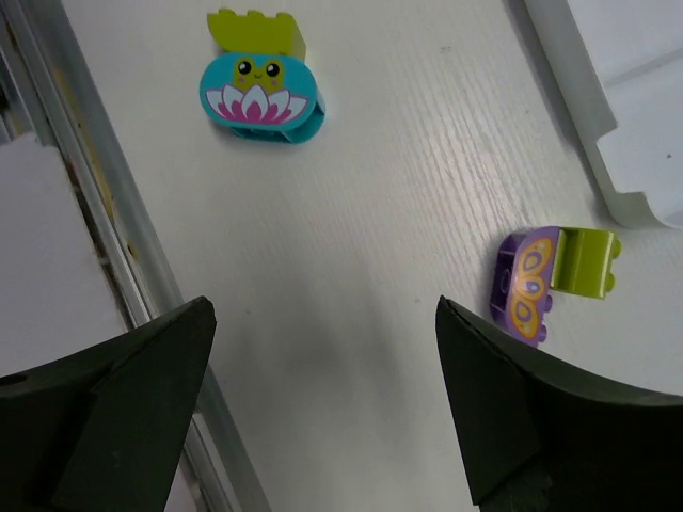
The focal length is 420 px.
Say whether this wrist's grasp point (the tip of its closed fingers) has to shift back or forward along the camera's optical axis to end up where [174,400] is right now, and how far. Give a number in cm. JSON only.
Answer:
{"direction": "back", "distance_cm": 3.3}

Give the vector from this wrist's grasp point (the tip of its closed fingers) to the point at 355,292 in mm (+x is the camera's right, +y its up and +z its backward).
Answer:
(15, -2, -99)

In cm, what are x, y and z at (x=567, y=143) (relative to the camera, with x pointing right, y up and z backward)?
(12.6, 6.6, -23.1)

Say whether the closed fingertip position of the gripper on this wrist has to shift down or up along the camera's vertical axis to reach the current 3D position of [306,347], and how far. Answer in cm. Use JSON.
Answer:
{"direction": "down", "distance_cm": 3.5}

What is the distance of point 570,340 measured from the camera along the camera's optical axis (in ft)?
0.778

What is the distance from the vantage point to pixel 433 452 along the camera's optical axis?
0.249 m

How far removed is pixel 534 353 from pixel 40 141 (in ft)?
1.003

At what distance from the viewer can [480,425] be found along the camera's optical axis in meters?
0.103

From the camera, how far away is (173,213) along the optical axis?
10.17 inches

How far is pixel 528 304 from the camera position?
0.679 feet

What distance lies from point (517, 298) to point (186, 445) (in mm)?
221

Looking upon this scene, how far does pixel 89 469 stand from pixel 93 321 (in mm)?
217

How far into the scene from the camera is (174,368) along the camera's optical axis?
11.6cm

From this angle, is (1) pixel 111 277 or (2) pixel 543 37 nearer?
(2) pixel 543 37

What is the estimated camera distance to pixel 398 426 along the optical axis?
0.822 feet

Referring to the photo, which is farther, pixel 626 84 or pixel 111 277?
pixel 111 277

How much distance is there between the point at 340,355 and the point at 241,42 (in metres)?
0.182

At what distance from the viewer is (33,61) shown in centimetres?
26.8

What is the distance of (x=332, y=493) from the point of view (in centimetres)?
25.7

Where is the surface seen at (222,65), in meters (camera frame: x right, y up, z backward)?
(-0.063, 0.103, -0.218)

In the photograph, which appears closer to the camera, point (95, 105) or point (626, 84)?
point (626, 84)

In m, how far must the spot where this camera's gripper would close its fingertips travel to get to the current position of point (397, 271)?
0.104

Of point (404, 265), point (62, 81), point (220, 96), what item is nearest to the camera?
point (220, 96)

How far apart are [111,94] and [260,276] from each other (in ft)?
0.486

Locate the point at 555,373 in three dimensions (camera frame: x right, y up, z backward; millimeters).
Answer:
(43, -22, -83)

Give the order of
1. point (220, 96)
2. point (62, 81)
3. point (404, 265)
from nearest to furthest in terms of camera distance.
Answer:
point (220, 96)
point (404, 265)
point (62, 81)

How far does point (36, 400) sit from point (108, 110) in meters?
0.248
